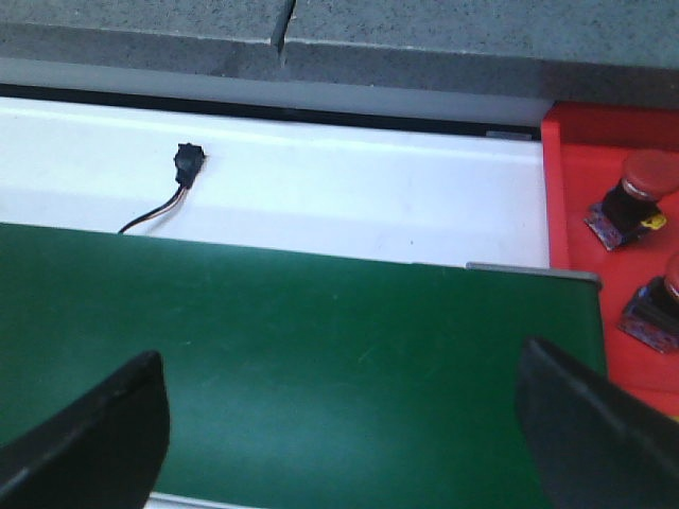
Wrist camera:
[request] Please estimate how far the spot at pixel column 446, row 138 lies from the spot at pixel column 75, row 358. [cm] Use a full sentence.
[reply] As the crow flies, the spot at pixel column 446, row 138 to the spot at pixel column 75, row 358 is 33.6 cm.
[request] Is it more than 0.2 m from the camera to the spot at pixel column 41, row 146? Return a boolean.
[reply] true
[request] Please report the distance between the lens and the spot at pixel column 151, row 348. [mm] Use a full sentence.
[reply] The estimated depth of the spot at pixel column 151, row 348 from the camera is 302 mm.
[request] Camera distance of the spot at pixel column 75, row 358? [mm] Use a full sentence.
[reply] The spot at pixel column 75, row 358 sits 301 mm from the camera.
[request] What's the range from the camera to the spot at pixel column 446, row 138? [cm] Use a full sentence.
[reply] From where the picture was taken, the spot at pixel column 446, row 138 is about 46.5 cm away.
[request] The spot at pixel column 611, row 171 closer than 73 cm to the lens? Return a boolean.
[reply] true
